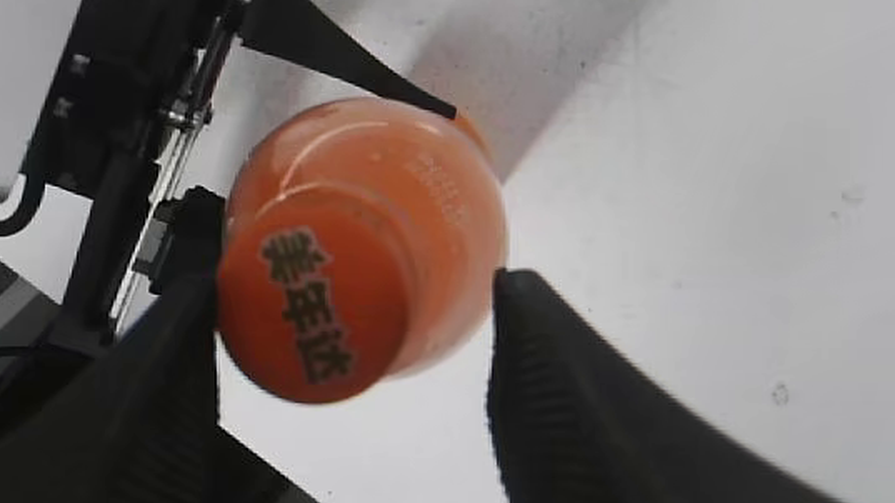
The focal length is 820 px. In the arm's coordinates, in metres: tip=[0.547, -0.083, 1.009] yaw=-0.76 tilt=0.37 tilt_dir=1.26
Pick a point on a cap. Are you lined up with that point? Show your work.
Cap: pixel (312, 305)
Spot straight below the gripper: (357, 339)
Error right in the picture ≈ -0.006 m
Error up in the picture ≈ 0.005 m
Picture right, in the arm's axes = (cos(yaw), sin(yaw)) = (cos(-0.76), sin(-0.76)) = (0.725, -0.689)
Picture up, in the arm's axes = (-sin(yaw), cos(yaw)) = (0.689, 0.725)
Move = error right × picture right + error up × picture up = -0.006 × (0.725, -0.689) + 0.005 × (0.689, 0.725) = (-0.001, 0.008) m
Goal = tip + move = (0.547, -0.083) + (-0.001, 0.008) = (0.546, -0.075) m
Distance to move = √((-0.001)² + 0.008²) = 0.008 m
Lined up (within 0.02 m)? 0.008 < 0.02, so yes
